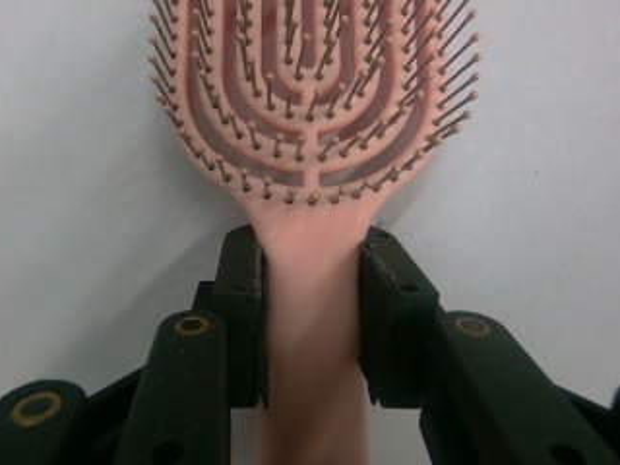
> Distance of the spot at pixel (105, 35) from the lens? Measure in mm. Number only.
111
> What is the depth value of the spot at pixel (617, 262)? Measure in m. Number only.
0.12
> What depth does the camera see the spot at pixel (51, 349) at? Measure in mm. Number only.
108
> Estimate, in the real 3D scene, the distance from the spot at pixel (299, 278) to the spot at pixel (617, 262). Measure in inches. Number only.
4
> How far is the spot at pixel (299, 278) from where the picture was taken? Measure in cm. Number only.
9
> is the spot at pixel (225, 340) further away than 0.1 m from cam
No.
